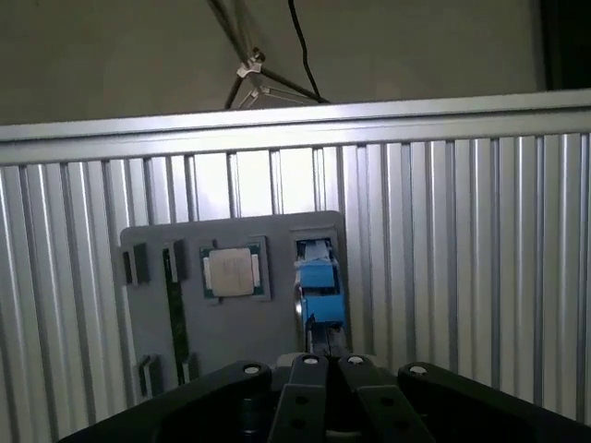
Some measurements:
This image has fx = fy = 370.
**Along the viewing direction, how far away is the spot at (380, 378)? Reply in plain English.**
The spot at (380, 378) lies at roughly 0.098 m from the camera.

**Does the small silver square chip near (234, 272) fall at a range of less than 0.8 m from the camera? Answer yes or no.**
Yes

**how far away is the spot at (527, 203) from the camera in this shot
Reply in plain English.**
In camera coordinates, the spot at (527, 203) has a depth of 0.331 m.

